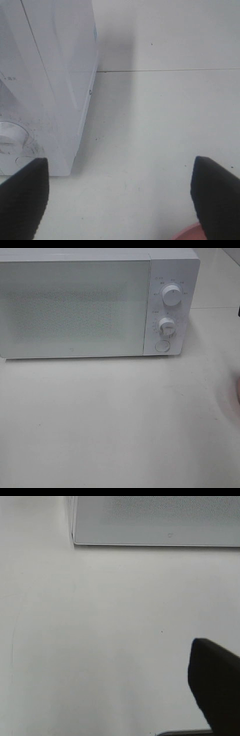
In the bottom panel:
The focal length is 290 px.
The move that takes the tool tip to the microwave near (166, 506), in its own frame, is 154 millimeters to the right, 44 millimeters up and 405 millimeters forward.
